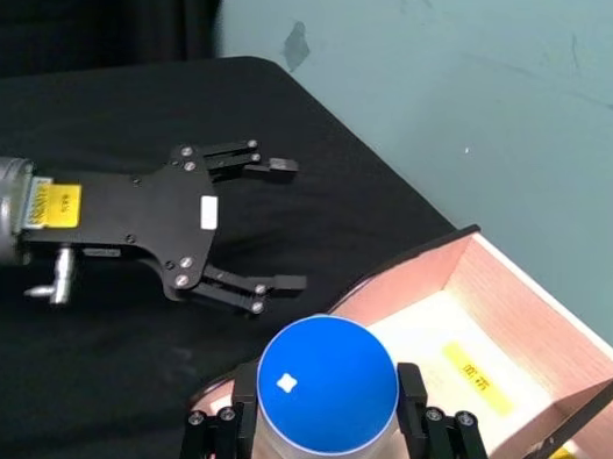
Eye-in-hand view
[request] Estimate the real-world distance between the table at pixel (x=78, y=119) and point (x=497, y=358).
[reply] 522 mm
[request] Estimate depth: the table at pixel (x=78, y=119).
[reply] 550 mm
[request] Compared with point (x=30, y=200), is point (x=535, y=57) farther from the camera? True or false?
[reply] True
